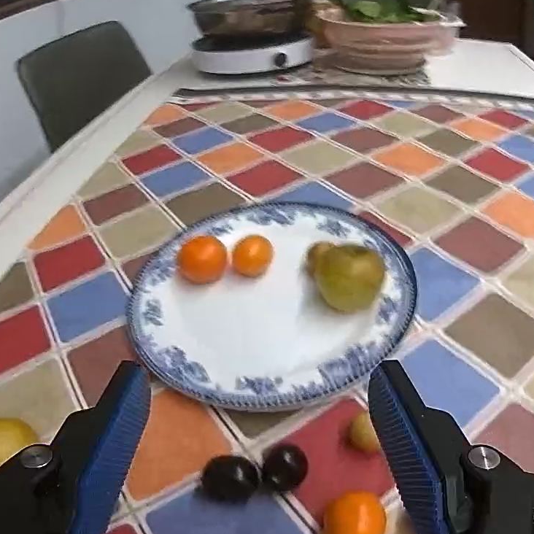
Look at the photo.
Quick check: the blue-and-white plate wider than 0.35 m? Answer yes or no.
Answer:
No.
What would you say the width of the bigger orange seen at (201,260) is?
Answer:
0.039 m.
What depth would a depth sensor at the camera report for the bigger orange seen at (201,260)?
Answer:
0.344 m.
